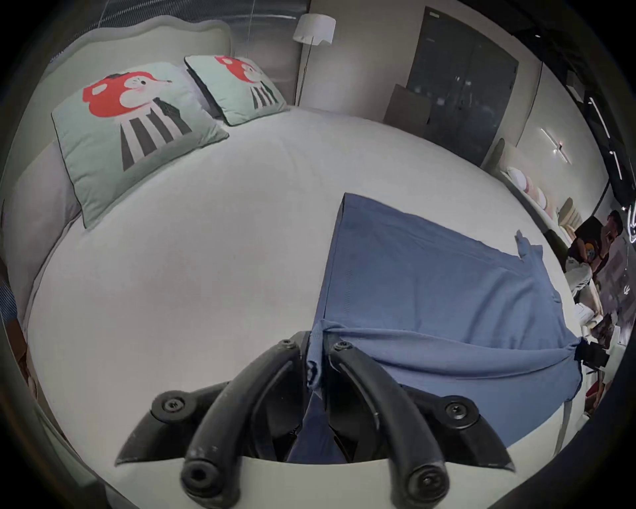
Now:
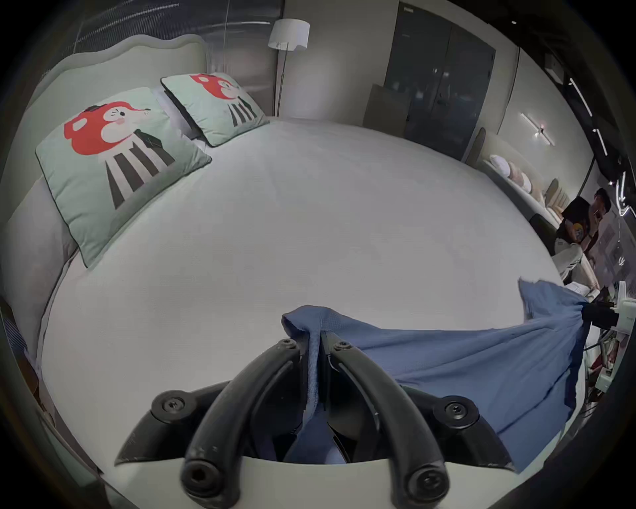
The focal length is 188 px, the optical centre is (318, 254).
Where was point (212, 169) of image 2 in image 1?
[228, 145]
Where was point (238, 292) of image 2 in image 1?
[243, 261]
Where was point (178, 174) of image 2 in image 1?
[193, 144]
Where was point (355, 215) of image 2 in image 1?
[376, 198]
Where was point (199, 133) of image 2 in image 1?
[219, 112]
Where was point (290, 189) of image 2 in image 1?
[309, 168]
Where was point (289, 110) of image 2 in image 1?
[310, 102]
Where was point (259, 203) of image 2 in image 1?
[275, 177]
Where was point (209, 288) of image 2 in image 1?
[211, 255]
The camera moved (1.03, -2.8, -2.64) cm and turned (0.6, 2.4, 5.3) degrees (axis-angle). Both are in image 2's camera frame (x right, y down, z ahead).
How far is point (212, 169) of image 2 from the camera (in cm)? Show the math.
In image 1: (228, 145)
Lens distortion: too large to triangulate
Depth by eye: about 40.3 cm
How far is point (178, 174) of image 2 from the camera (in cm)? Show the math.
In image 1: (193, 144)
Lens distortion: too large to triangulate
Depth by eye: about 34.1 cm
